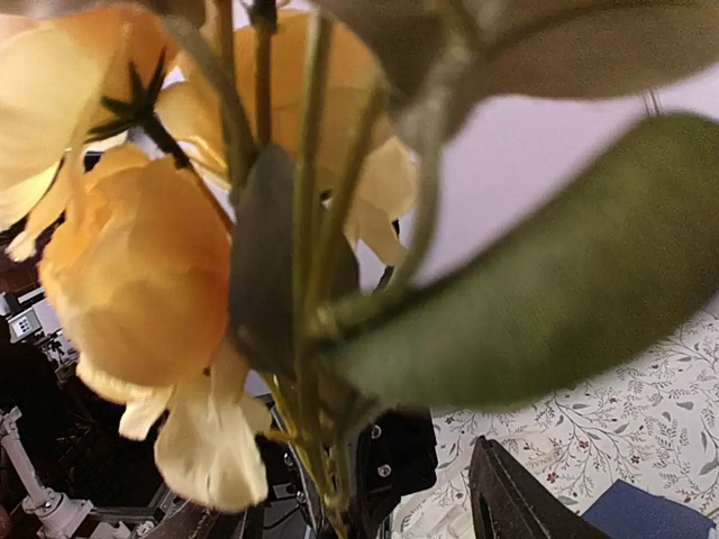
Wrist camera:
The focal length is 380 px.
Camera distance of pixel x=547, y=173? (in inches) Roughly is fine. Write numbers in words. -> twenty-five inches
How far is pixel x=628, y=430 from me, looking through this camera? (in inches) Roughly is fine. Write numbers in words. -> eighteen inches
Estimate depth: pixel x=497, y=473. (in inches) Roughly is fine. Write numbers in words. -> three inches
